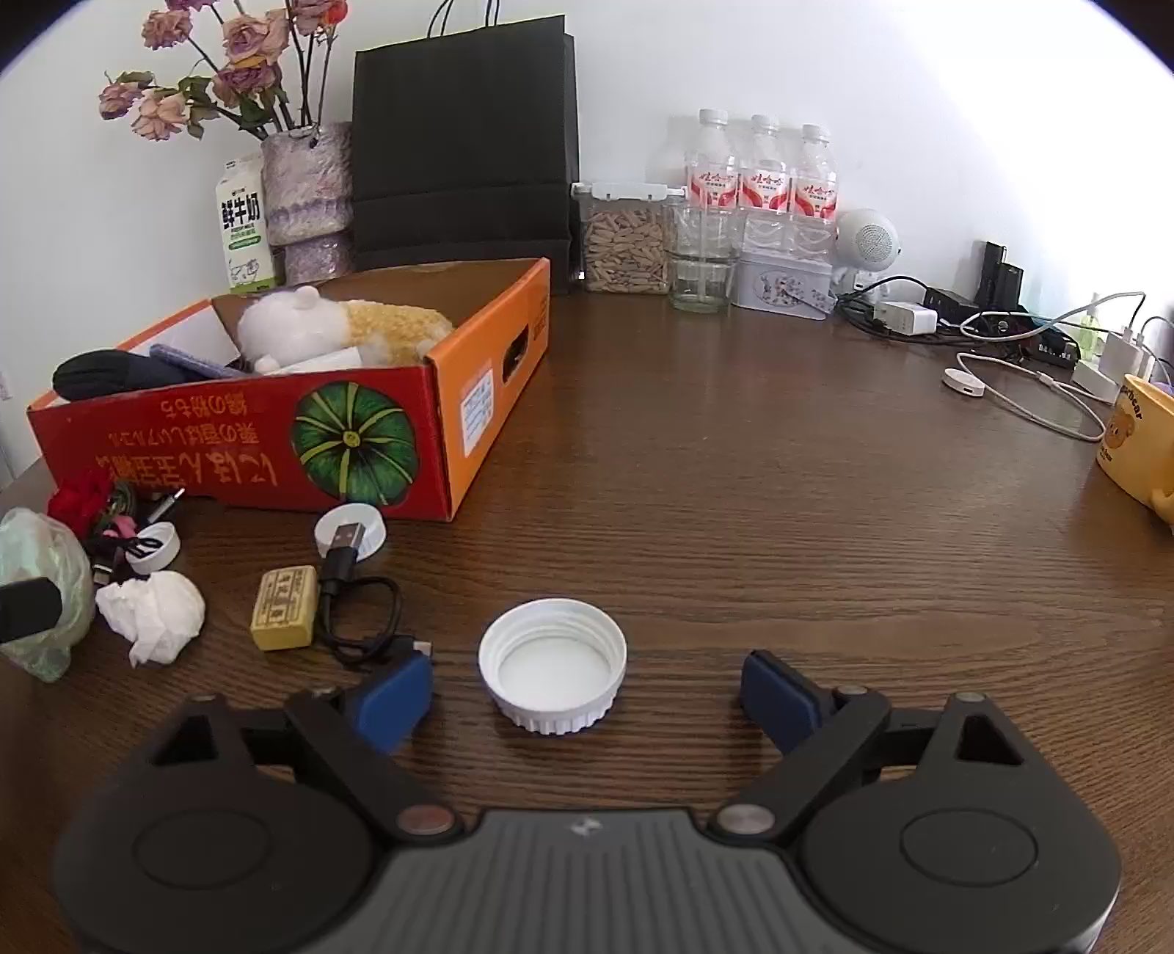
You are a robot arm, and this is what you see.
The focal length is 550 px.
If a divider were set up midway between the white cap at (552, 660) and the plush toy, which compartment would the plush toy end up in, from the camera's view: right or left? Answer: Left.
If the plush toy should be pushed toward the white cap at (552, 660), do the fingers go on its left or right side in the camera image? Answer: Left.
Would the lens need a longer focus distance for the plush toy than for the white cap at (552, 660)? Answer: Yes.
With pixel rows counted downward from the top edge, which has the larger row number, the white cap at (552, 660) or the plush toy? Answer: The white cap.
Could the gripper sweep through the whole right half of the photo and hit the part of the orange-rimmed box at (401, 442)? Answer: No.
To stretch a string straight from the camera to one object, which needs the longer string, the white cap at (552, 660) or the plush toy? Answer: The plush toy.
